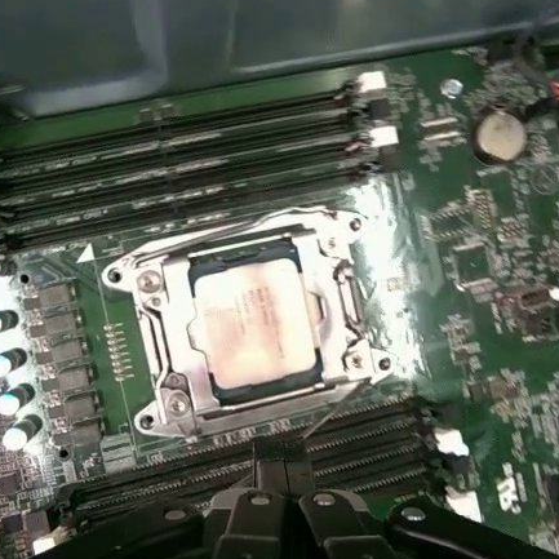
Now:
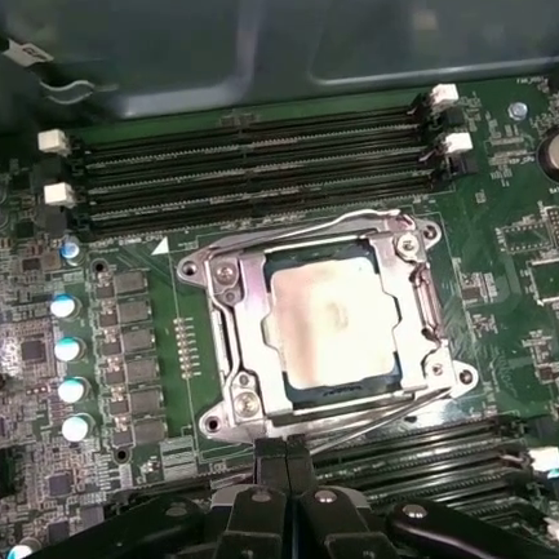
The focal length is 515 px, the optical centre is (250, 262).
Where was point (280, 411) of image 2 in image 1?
[209, 407]
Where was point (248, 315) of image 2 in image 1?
[174, 321]
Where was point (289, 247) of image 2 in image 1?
[214, 250]
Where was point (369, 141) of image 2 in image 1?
[295, 131]
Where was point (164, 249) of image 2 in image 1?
[89, 257]
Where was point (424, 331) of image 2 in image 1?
[346, 325]
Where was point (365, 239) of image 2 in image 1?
[289, 238]
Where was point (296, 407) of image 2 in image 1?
[224, 403]
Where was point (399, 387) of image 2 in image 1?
[321, 380]
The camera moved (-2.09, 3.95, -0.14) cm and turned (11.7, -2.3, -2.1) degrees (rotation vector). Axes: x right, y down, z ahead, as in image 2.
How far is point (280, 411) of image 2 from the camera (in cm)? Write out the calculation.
In image 1: (209, 407)
Lens distortion: small
Corrected for the turn = (209, 407) rotated by (-11.7, 2.3, 2.1) degrees = (220, 527)
Disparity in y = 527 − 411 = 116 px
Pixels from centre = 527 − 262 = 265 px
Depth = (focal length × move down − pixels from centre × move ahead) / disparity = (515 × 3.95 − 265 × (-0.14)) / 116 = (2034.25 − (-37.1)) / 116 = 2071.35 / 116 = 17.9 cm
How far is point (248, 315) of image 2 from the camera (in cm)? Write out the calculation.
In image 1: (174, 321)
Lens distortion: small
Corrected for the turn = (174, 321) rotated by (-11.7, 2.3, 2.1) degrees = (188, 428)
Disparity in y = 428 − 315 = 113 px
Pixels from centre = 428 − 262 = 166 px
Depth = (focal length × move down − pixels from centre × move ahead) / disparity = (515 × 3.95 − 166 × (-0.14)) / 113 = (2034.25 − (-23.24)) / 113 = 2057.49 / 113 = 18.2 cm
